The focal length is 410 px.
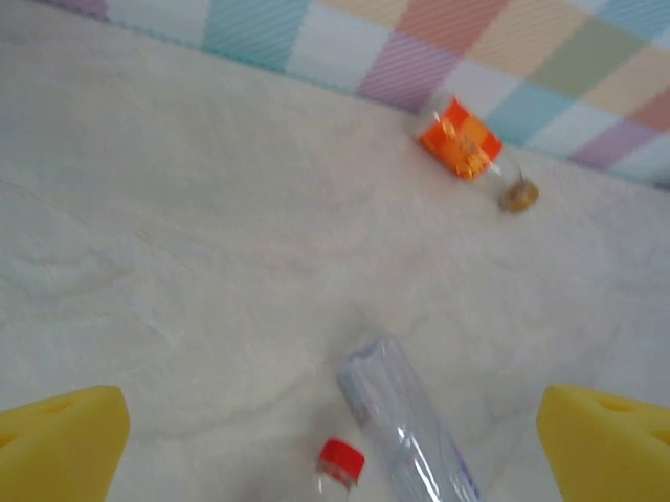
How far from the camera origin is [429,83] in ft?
1.55

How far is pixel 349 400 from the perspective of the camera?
326 millimetres

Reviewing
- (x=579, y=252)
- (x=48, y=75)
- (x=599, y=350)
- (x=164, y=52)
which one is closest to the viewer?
(x=48, y=75)

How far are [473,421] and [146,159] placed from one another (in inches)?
14.24

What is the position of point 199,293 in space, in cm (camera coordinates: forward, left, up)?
(31.3, 9.9, -3.1)

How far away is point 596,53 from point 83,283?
0.54 m

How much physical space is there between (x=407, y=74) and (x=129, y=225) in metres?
0.34

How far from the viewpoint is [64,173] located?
30.8 centimetres

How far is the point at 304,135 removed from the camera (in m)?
0.41

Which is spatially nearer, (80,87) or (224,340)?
(224,340)

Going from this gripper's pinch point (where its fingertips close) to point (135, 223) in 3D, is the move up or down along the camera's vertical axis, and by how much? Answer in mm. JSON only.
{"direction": "up", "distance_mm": 58}

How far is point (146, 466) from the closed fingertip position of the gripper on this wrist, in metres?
0.23

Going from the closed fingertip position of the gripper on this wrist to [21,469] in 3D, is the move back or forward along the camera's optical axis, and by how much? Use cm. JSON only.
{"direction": "back", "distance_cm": 3.0}

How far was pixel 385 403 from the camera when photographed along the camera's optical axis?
0.30 metres

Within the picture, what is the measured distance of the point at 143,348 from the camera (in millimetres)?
284

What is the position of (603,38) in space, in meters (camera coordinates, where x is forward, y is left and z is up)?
(0.425, -0.287, 0.224)

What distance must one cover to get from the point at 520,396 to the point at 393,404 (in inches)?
6.63

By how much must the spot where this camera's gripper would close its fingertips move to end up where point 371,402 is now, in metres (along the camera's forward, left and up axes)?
(0.219, -0.031, -0.079)

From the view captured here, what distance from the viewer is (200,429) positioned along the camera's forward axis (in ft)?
0.91

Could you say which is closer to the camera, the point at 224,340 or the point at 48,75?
the point at 224,340

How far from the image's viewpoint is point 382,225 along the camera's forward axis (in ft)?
1.34

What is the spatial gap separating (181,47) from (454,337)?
385mm

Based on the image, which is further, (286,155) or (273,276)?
(286,155)

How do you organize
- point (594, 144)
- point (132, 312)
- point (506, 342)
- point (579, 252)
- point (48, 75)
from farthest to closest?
point (594, 144) > point (579, 252) > point (506, 342) > point (48, 75) > point (132, 312)

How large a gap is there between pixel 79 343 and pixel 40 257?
6.6 cm

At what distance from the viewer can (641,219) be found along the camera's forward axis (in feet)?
2.00

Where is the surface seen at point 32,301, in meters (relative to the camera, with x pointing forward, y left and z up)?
(0.268, 0.195, -0.033)
